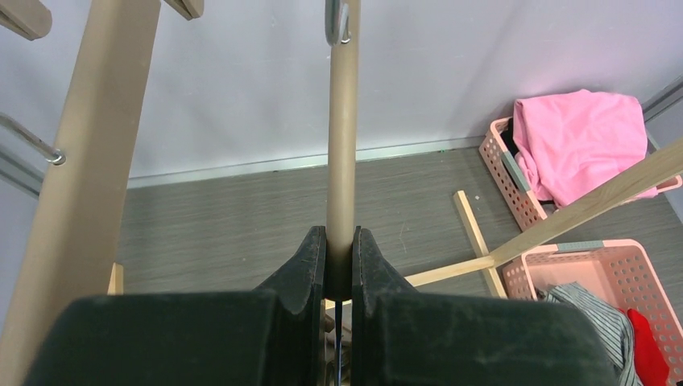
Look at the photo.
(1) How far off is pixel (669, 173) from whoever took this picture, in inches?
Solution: 11.3in.
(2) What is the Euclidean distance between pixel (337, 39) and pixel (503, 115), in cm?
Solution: 65.0cm.
